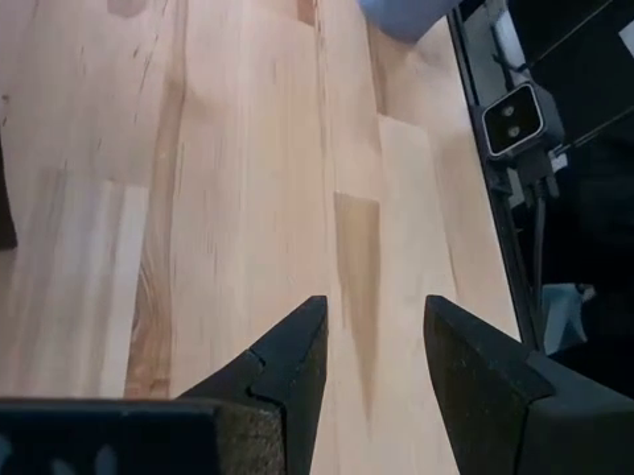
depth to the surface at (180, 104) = 21.6 cm
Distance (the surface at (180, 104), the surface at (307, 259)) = 9.9 cm
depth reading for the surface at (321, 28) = 29.2 cm
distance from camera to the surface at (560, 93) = 208.9 cm
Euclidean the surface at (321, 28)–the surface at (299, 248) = 16.7 cm
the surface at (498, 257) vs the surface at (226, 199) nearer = The surface at (226, 199)
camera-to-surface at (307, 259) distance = 21.6 cm
